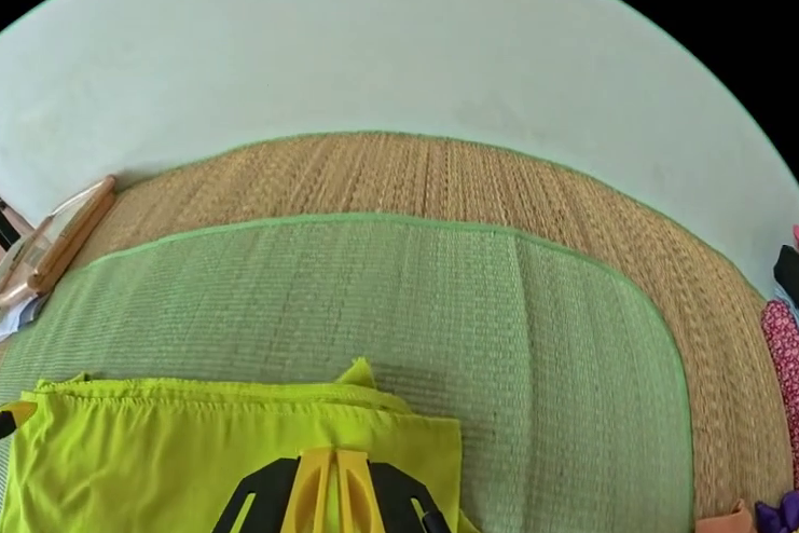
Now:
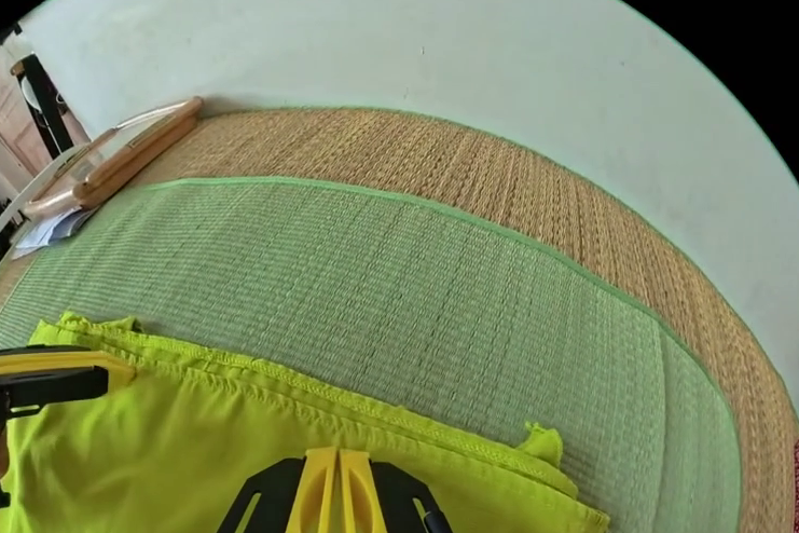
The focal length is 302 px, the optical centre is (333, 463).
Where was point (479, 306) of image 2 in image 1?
[316, 287]
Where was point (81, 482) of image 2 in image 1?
[61, 497]
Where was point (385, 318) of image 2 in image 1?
[244, 322]
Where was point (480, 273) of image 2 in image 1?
[319, 260]
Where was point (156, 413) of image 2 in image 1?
[105, 434]
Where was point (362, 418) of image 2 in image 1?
[228, 397]
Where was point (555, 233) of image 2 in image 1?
[396, 199]
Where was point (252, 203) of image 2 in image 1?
[155, 263]
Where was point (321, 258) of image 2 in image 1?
[200, 293]
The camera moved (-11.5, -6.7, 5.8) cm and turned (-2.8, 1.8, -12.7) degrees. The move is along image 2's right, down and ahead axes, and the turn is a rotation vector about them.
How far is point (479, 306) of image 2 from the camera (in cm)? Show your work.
Match in image 1: (316, 287)
Lens distortion: too large to triangulate
Depth ≈ 23.5 cm
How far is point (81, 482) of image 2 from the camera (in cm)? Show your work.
Match in image 1: (61, 497)
Lens distortion: too large to triangulate
Depth ≈ 22.4 cm
